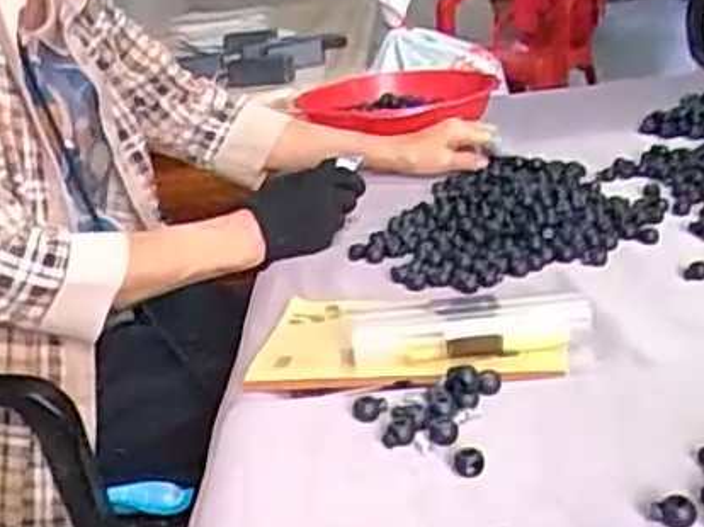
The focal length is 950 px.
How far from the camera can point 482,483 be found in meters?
0.489

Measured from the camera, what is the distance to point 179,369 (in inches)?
35.91

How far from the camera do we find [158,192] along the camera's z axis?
3.564ft

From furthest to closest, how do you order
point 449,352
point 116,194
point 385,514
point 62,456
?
1. point 116,194
2. point 62,456
3. point 449,352
4. point 385,514

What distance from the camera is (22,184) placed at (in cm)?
81.9

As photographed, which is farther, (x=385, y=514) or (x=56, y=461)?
(x=56, y=461)

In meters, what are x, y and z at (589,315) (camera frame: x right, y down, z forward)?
(0.154, 0.034, 0.623)

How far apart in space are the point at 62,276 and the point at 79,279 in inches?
0.88

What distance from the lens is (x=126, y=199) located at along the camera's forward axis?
1080mm

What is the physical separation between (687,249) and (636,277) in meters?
0.088

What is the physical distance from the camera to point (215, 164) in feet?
3.629

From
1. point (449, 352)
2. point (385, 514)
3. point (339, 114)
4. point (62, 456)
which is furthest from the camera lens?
point (339, 114)

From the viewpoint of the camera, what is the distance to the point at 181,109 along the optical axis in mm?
1082

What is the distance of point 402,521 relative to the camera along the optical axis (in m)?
0.465

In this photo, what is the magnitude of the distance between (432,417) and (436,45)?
1912 mm

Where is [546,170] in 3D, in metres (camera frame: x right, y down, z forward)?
(0.207, -0.099, 1.027)

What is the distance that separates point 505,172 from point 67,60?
0.465m

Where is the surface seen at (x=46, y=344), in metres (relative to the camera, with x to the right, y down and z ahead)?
(-0.273, 0.072, 0.844)

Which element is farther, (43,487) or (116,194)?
(116,194)

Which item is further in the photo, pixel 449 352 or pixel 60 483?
pixel 60 483

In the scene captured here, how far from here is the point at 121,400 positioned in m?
0.892

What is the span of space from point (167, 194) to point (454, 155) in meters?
0.331

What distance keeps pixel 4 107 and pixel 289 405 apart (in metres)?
0.393
